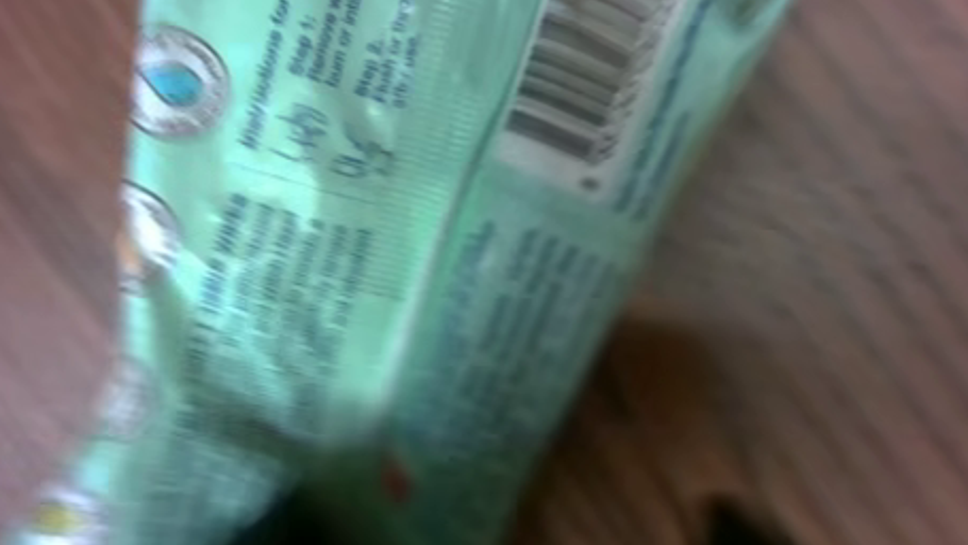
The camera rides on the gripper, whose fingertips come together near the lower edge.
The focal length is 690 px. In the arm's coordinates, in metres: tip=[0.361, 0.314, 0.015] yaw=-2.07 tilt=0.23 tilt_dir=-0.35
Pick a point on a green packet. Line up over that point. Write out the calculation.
Green packet: at (443, 71)
Going straight down, the gripper lands at: (509, 523)
Gap right in the image ≈ -0.008 m
Gap up in the image ≈ 0.059 m
Image right, in the arm's axes = (cos(yaw), sin(yaw)) = (cos(-2.07), sin(-2.07)) = (-0.479, -0.878)
Image up, in the arm's axes = (-sin(yaw), cos(yaw)) = (0.878, -0.479)
Move = gap right * image right + gap up * image up = -0.008 * (-0.479, -0.878) + 0.059 * (0.878, -0.479) = (0.056, -0.021) m
Target = tip + move = (0.361, 0.314) + (0.056, -0.021) = (0.417, 0.293) m
Distance to move = sqrt(0.056^2 + (-0.021)^2) = 0.060 m
Lined up before moving (within 0.02 m)? 0.060 >= 0.02, so no
